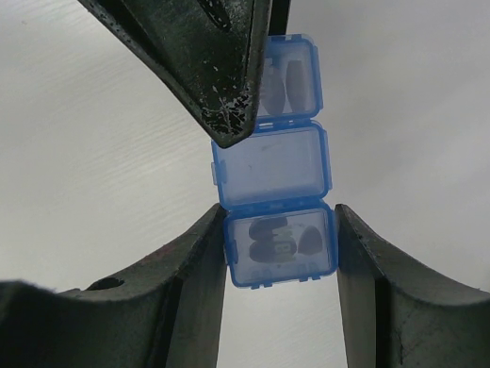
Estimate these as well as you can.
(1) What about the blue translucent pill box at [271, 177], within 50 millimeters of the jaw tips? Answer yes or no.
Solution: yes
